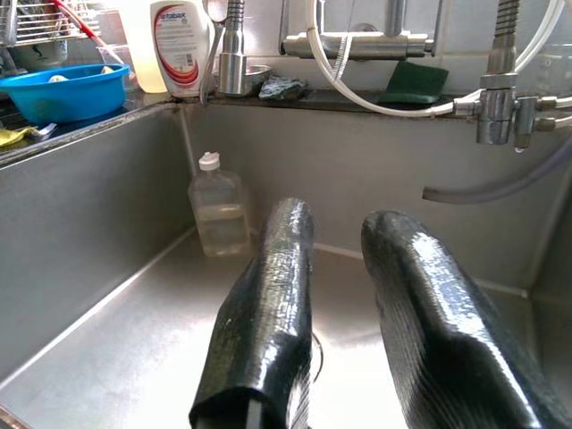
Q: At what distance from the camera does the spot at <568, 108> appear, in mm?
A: 263 mm
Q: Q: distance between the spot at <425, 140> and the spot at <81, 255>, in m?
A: 0.439 m
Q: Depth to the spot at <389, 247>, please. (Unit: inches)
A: 3.0 in
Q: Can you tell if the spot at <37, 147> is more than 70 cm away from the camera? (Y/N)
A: N
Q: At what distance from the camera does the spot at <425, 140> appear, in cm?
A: 40.9 cm
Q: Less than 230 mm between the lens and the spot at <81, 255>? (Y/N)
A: N
